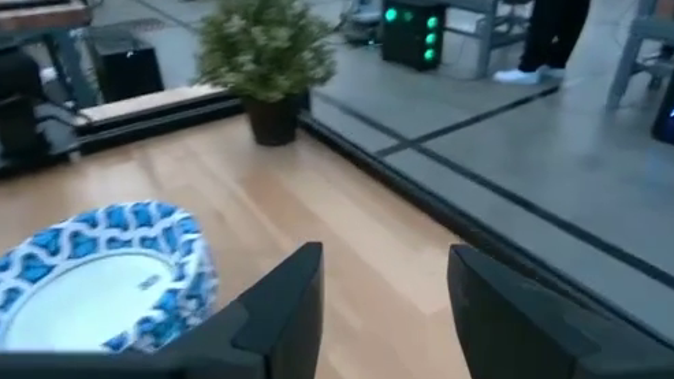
How far does the camera sit from the spot at (453,114)? [metres] Number only. Answer: 2.94
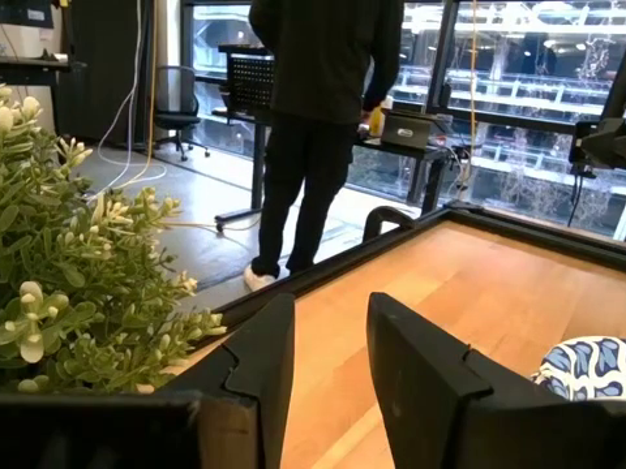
How far does the camera sit from the spot at (539,292)? [metres] Number only. Answer: 0.57
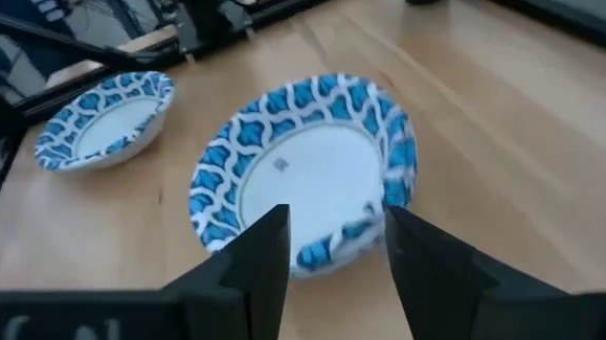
How far does the camera sit from the spot at (467,97)? [metres] Number only. Answer: 0.34
